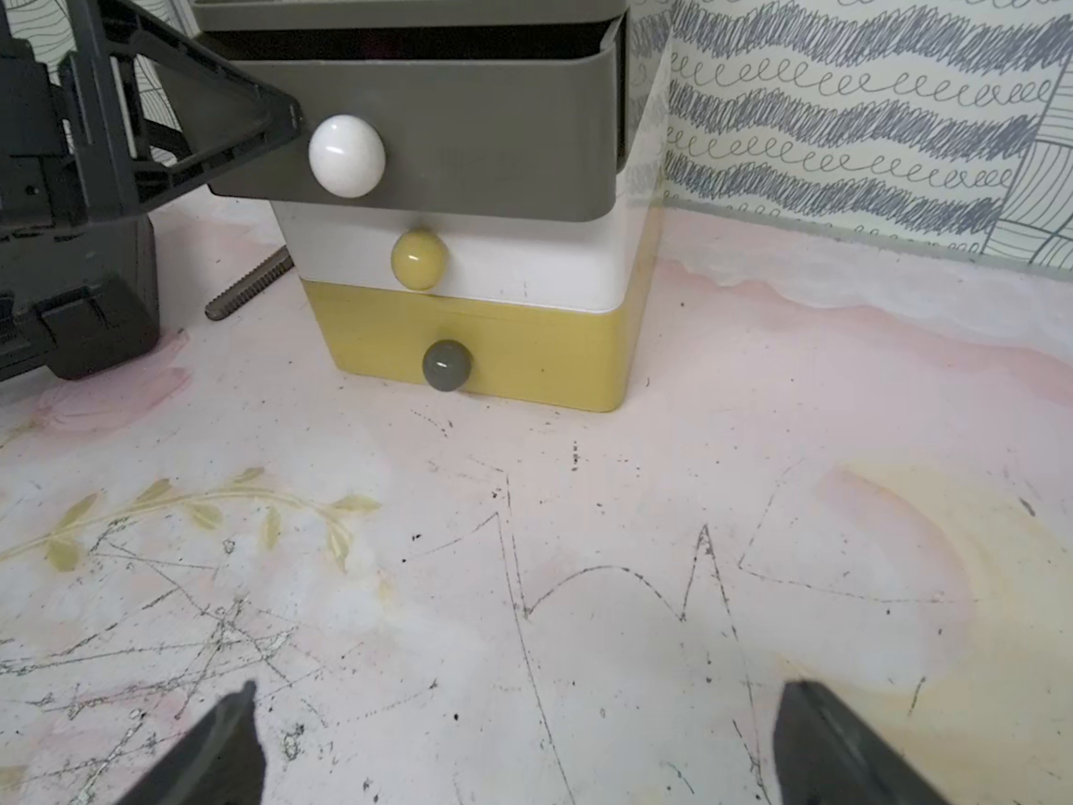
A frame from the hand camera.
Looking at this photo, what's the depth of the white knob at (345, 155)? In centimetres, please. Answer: About 26.3 cm.
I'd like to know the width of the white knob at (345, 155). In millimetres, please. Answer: Maybe 33 mm.
